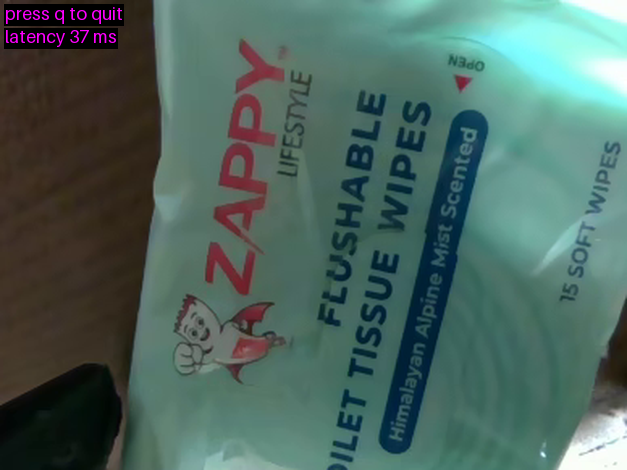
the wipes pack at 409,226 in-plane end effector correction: 0.3 in right, then 1.5 in up
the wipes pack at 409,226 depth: 2.8 in
